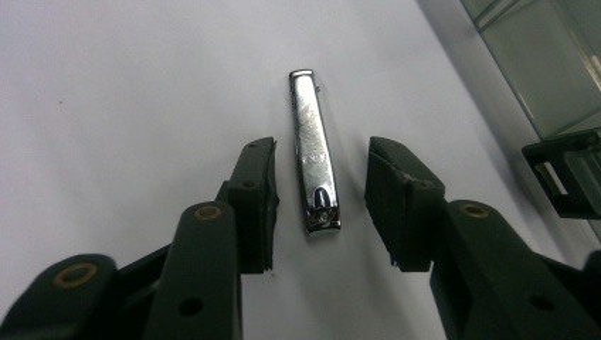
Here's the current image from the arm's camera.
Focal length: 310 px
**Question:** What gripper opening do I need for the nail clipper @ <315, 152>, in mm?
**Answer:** 11 millimetres or so.

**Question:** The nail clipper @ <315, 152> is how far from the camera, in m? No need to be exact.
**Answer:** Estimated at 0.11 metres.

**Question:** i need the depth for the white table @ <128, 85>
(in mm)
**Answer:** That's 112 millimetres.

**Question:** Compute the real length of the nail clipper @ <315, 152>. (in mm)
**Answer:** Somewhere around 56 millimetres.

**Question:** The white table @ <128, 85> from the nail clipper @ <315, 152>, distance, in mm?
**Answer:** The distance is about 72 millimetres.

